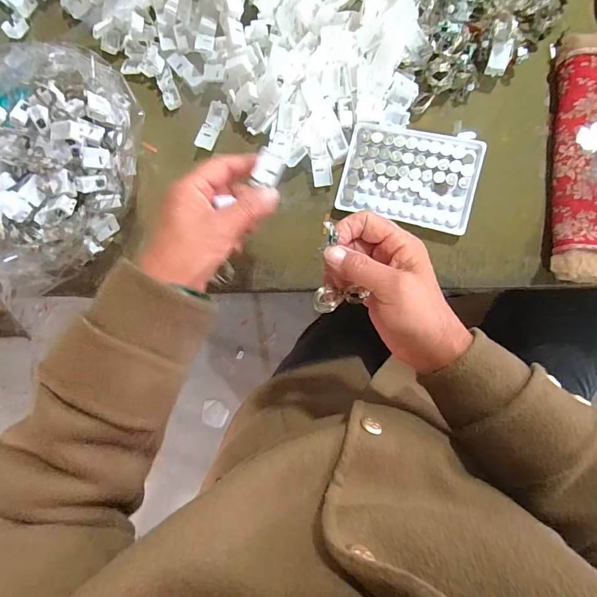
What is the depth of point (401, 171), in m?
0.359
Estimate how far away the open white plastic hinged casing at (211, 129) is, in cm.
39.7
